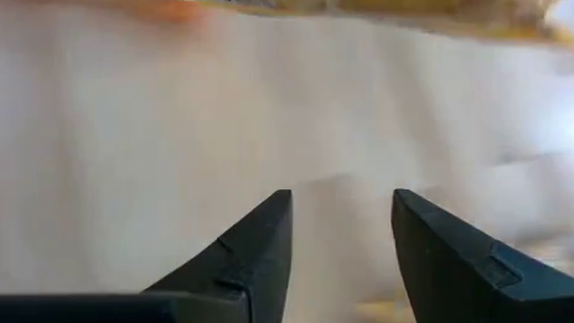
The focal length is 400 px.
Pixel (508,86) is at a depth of 24 cm.
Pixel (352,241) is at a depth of 21 cm.
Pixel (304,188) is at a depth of 22 cm.
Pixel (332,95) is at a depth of 23 cm.
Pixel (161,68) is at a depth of 23 cm.
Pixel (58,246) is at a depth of 20 cm.
